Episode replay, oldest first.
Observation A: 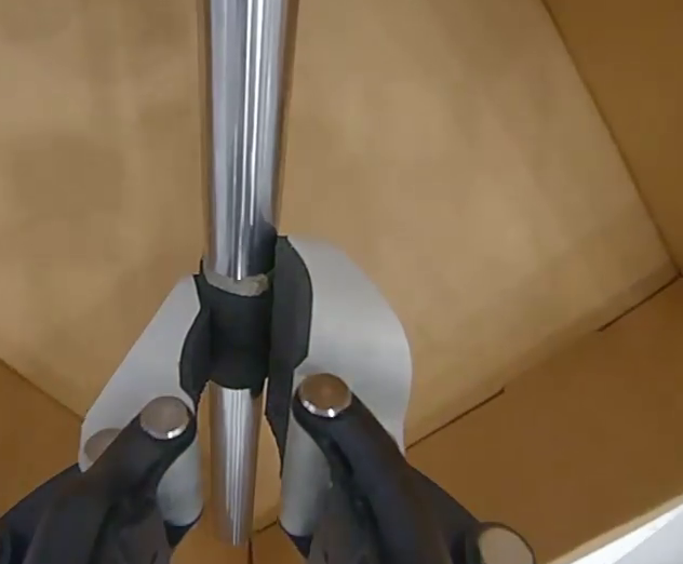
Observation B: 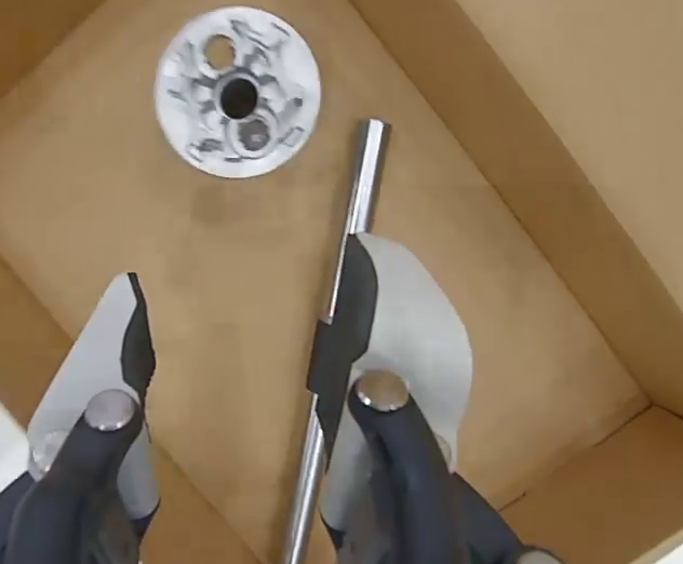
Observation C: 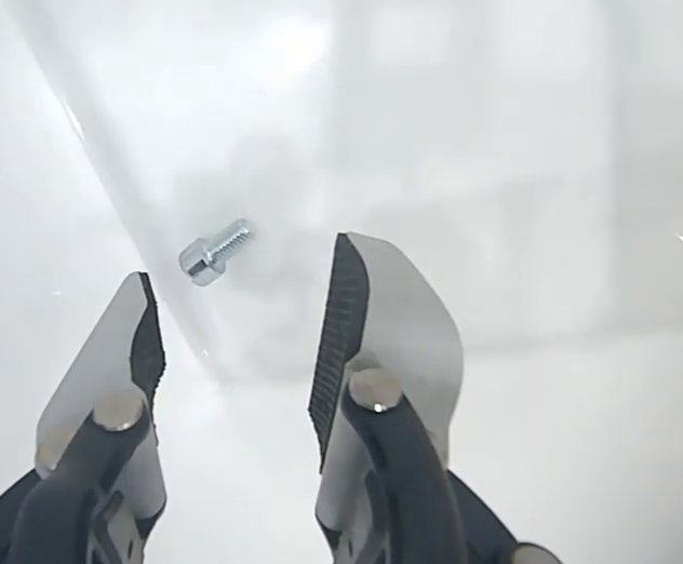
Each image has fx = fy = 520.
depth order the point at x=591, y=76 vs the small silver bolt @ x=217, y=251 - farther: The small silver bolt @ x=217, y=251.
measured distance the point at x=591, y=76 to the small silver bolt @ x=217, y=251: 11cm.
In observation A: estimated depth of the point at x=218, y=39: 8cm.
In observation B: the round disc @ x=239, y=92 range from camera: 17cm.
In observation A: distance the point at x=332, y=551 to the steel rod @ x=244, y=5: 9cm.
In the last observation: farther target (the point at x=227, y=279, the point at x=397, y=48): The point at x=227, y=279.
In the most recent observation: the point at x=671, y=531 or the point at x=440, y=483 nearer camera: The point at x=440, y=483.
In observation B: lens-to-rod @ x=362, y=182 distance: 22cm.
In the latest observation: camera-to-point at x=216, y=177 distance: 14cm.
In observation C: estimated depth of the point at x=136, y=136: 14cm.
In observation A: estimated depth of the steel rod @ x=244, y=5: 8cm.
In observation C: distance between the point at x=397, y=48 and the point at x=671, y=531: 22cm.
